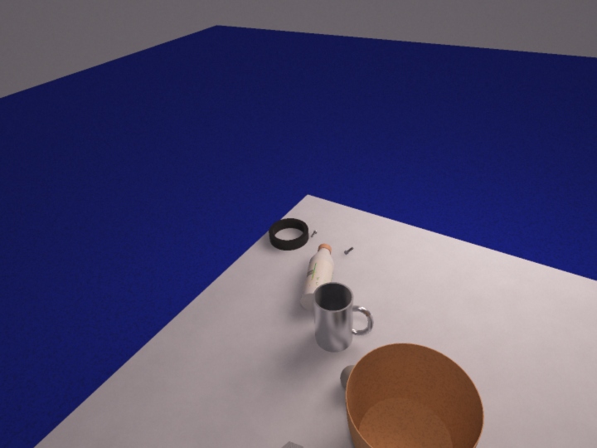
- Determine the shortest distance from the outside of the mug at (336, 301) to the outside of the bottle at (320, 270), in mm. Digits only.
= 22
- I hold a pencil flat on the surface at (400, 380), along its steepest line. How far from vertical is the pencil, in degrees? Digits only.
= 13
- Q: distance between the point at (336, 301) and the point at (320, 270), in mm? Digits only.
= 95
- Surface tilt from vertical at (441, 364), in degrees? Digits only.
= 2
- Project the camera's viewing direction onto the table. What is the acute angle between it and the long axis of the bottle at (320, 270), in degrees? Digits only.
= 13
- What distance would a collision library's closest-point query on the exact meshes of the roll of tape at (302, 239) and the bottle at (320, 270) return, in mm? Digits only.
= 55
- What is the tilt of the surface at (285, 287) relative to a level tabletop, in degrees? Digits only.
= 0
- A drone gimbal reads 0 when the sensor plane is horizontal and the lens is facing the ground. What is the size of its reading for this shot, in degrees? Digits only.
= 53
